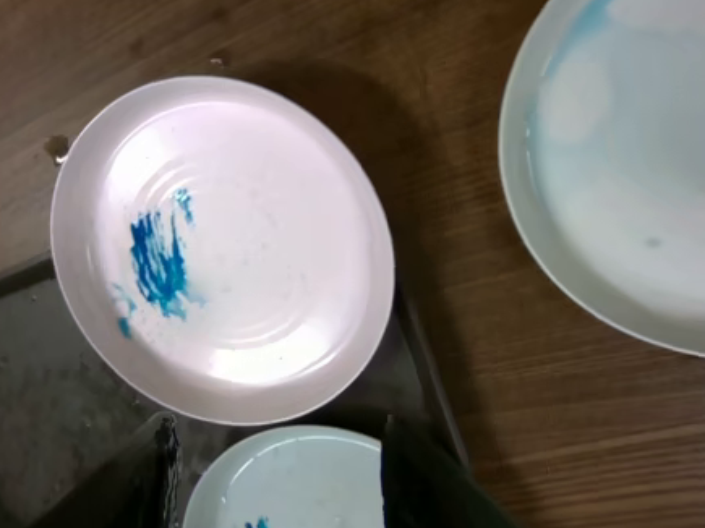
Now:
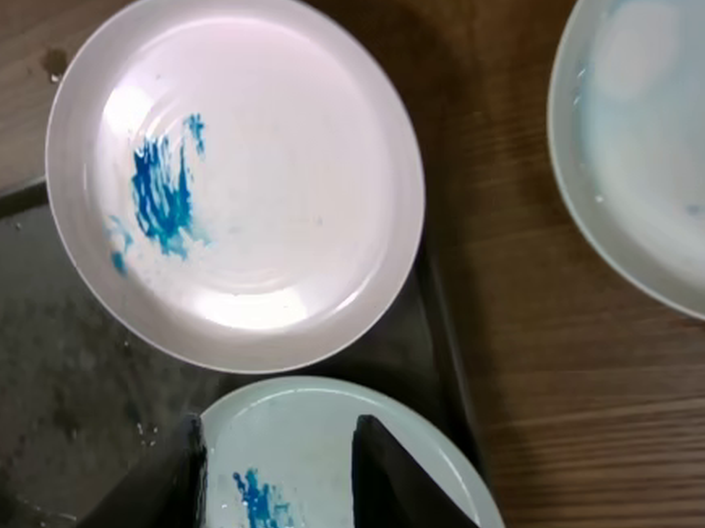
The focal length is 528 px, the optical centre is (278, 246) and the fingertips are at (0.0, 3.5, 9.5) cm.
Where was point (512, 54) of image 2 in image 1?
[466, 111]
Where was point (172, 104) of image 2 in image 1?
[161, 181]
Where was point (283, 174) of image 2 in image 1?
[266, 236]
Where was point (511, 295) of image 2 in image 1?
[491, 335]
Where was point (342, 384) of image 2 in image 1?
[339, 431]
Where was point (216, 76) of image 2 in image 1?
[197, 153]
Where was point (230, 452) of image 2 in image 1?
[241, 502]
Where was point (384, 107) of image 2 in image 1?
[348, 168]
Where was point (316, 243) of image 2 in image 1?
[302, 297]
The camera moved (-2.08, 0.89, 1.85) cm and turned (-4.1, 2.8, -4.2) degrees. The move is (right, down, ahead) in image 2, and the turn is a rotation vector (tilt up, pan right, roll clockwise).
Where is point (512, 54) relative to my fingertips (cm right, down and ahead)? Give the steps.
Match in image 1: (466, 111)
Lens distortion: small
With the camera's turn undone = (466, 111) rotated by (4.1, -2.8, 4.2) degrees = (452, 86)
Parallax in x = 452 - 512 = -60 px
Pixels from centre = 452 - 278 = 174 px
Depth = (focal length * move right - pixels from centre * move ahead) / parallax = (528 * (-2.08) - 174 * 1.85) / (-60) = (-1098.24 - 321.9) / (-60) = -1420.14 / (-60) = 23.7 cm
Right of the camera = (x - centre x) * depth / focal length = (512 - 278) * 23.7 / 528 = 10.5 cm
Down from the camera = (y - centre y) * depth / focal length = (54 - 246) * 23.7 / 528 = -8.6 cm
Offset = (right, down, depth) - fingertips = (10.5, -8.6, 23.7) - (0.0, 3.5, 9.5) = (10.5, -12.1, 14.2) cm
Would the fingertips close on that exact spot? no
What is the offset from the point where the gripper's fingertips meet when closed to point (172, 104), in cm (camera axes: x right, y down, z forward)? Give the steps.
Match in image 1: (161, 181)
Lens distortion: small
With the camera's turn undone = (161, 181) rotated by (4.1, -2.8, 4.2) degrees = (139, 132)
Parallax in x = 139 - 172 = -33 px
Pixels from centre = 139 - 278 = -139 px
Depth = (focal length * move right - pixels from centre * move ahead) / parallax = (528 * (-2.08) - (-139) * 1.85) / (-33) = (-1098.24 - (-257.15)) / (-33) = -841.09 / (-33) = 25.5 cm
Right of the camera = (x - centre x) * depth / focal length = (172 - 278) * 25.5 / 528 = -5.1 cm
Down from the camera = (y - centre y) * depth / focal length = (104 - 246) * 25.5 / 528 = -6.9 cm
Offset = (right, down, depth) - fingertips = (-5.1, -6.9, 25.5) - (0.0, 3.5, 9.5) = (-5.1, -10.4, 16.0) cm
Would the fingertips close on that exact spot? no
